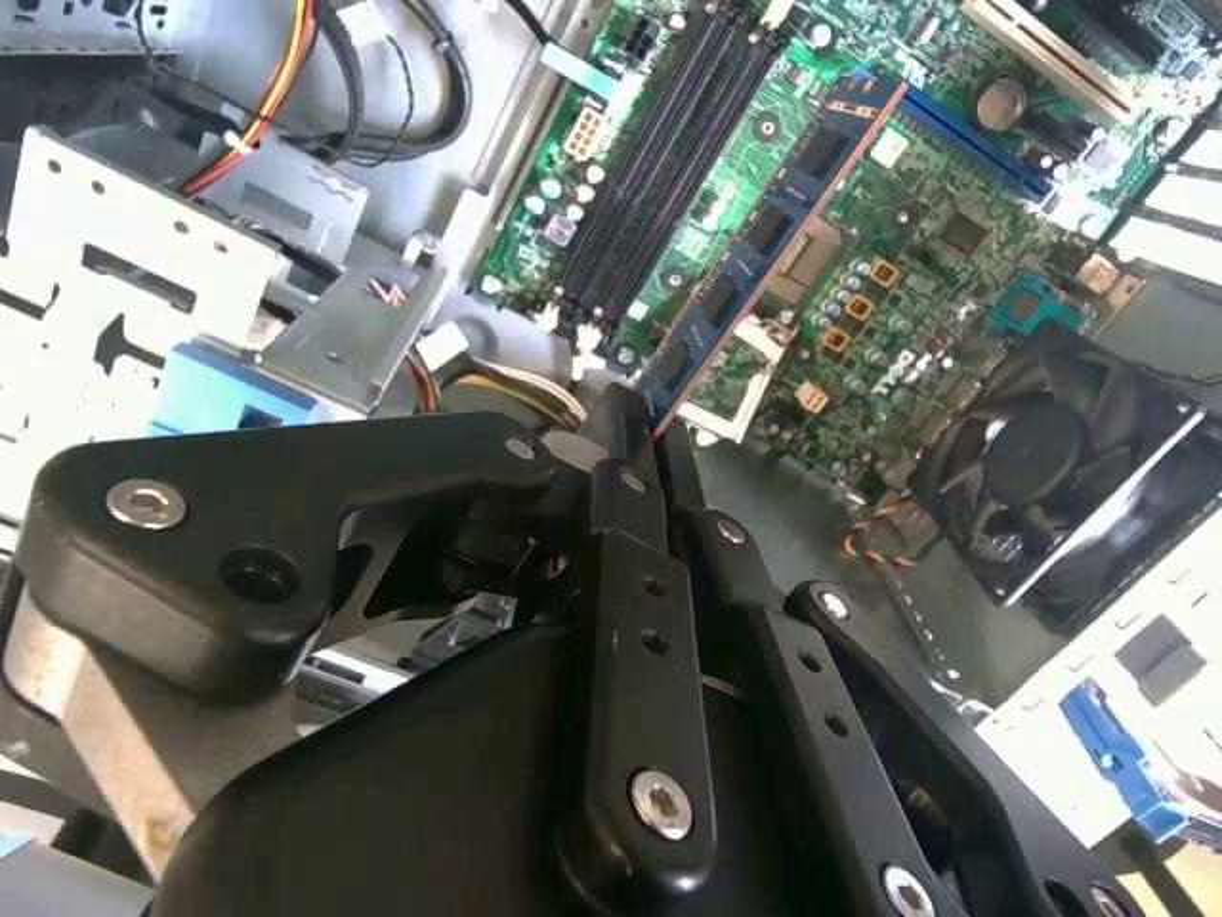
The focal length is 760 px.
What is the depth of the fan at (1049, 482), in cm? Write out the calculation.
Physical size ~ 9.1 cm
Opposite edges: (966, 561), (1158, 380)
Apparent size = sqrt((1158 - 966)**2 + (561 - 380)**2) = 264 px
Distance from the camera = focal length * physical size / apparent size = 760 * 9.1 / 264 = 26.2 cm
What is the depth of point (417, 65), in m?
0.316
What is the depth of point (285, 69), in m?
0.260
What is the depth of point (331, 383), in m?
0.224
